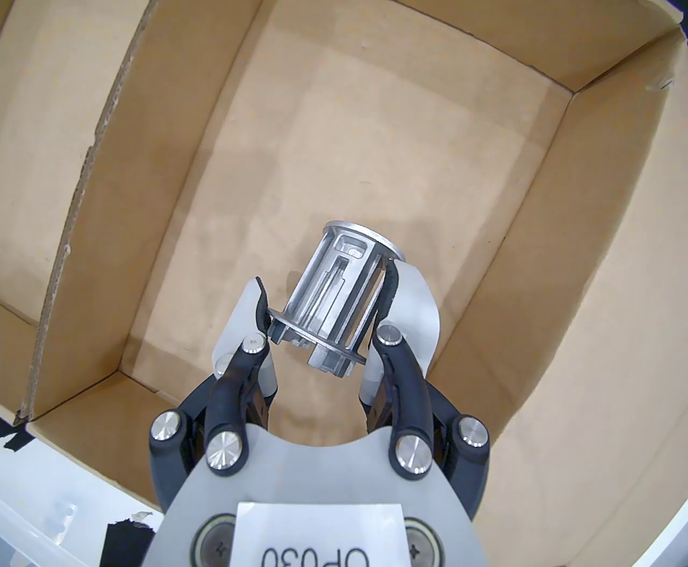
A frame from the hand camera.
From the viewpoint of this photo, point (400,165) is 6.1 in away.
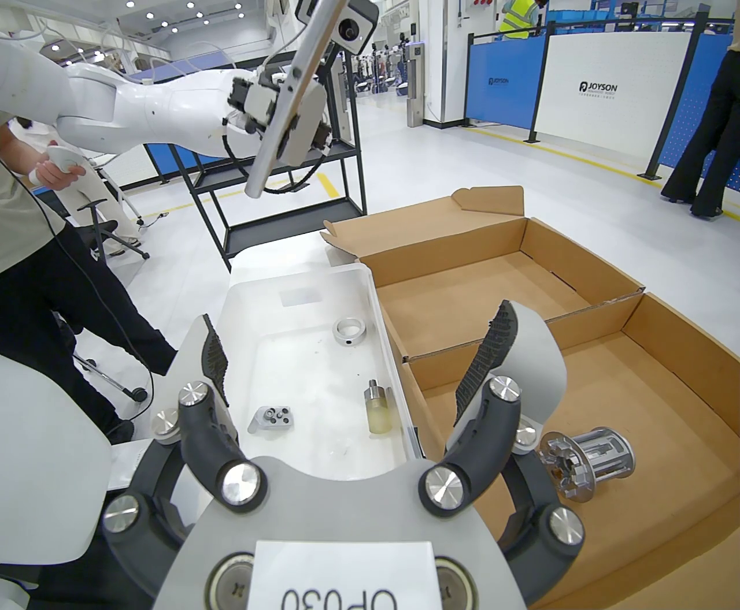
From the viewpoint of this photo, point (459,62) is 138.4 in away.
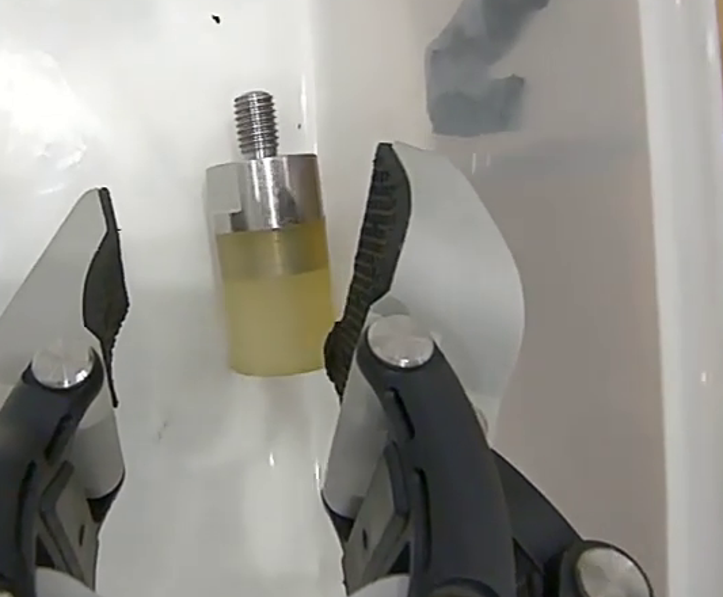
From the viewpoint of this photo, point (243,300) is 5.1 in away.
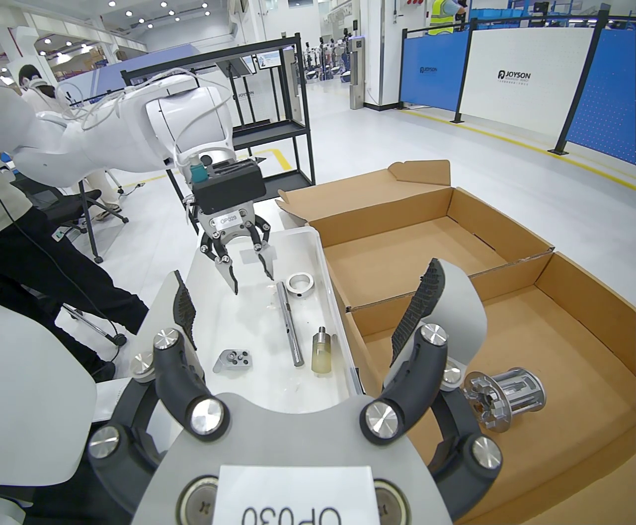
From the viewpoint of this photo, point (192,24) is 167.4 in away.
